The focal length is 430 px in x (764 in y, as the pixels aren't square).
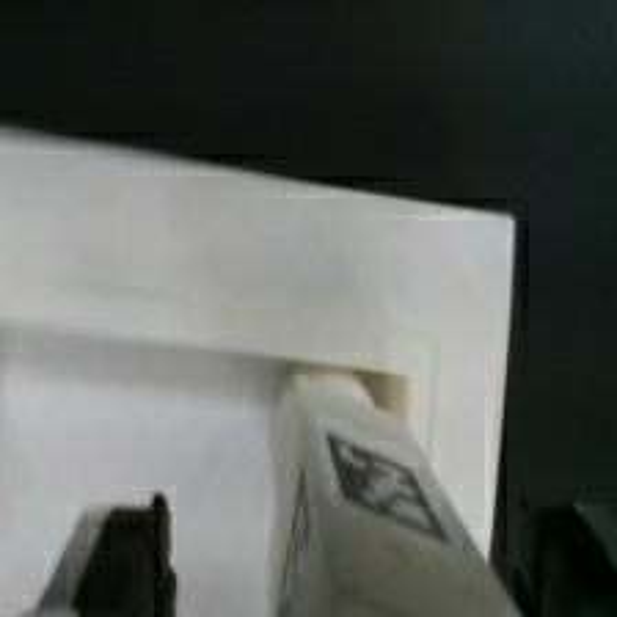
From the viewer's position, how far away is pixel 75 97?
126 mm

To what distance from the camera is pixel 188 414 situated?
136mm

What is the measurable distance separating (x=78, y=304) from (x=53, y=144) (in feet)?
0.071

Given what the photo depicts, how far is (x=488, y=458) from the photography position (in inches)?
4.71

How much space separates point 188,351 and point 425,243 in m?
0.073

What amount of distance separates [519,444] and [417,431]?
56 millimetres

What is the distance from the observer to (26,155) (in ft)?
0.336

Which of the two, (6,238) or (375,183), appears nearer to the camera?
(6,238)

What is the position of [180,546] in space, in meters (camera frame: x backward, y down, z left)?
(-0.139, 0.044, 0.042)

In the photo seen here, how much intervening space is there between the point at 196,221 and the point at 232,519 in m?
0.060

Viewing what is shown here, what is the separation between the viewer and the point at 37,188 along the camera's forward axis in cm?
10.3

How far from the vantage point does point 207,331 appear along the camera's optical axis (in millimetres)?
109

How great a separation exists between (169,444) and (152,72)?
0.063 meters

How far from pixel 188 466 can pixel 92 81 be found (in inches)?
2.78

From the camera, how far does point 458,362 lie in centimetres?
11.7

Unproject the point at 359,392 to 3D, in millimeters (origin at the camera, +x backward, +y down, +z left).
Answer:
(-120, 14, -13)

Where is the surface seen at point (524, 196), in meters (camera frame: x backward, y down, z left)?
(-0.144, -0.020, -0.070)

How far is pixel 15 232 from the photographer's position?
0.104m

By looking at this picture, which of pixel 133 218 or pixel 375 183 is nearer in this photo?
pixel 133 218

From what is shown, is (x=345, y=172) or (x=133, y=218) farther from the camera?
(x=345, y=172)

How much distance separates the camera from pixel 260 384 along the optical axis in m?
0.137
